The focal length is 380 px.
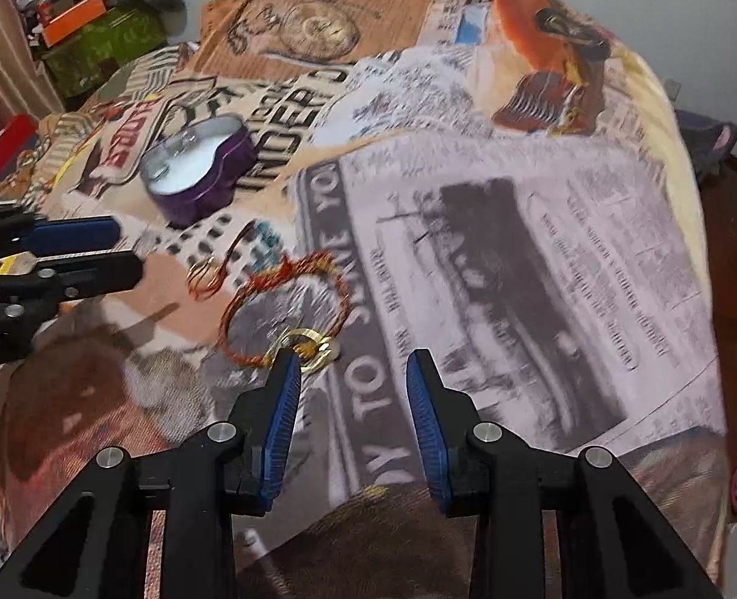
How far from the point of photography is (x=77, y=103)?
119.9cm

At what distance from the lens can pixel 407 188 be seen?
225 mm

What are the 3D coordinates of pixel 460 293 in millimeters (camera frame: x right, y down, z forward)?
(47, -3, 187)

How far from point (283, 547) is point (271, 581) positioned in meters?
0.014

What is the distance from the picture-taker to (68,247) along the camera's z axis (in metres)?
0.146

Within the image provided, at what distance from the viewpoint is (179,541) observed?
0.049m

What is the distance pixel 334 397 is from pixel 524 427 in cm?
7.9

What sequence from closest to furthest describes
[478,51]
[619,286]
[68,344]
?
1. [68,344]
2. [619,286]
3. [478,51]

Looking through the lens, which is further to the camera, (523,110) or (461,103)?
(523,110)

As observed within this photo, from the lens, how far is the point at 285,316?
0.173 meters

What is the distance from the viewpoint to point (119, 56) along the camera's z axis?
3.492 feet

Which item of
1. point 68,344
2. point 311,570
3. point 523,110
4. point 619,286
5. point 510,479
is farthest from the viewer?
point 523,110

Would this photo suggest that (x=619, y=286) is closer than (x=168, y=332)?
No

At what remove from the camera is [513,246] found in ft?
0.705

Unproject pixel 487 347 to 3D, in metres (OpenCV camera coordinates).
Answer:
(0.056, 0.023, 0.169)

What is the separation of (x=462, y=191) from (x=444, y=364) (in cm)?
11.9

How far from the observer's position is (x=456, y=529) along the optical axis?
0.380 ft

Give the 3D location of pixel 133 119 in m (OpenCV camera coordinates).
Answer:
(-0.261, -0.197, 0.324)

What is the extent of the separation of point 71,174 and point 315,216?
1.188 feet

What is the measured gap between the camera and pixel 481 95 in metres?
0.338

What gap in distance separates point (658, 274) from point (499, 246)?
12.2 centimetres

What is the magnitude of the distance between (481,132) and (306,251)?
0.575ft

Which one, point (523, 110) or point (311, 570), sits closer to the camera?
point (311, 570)
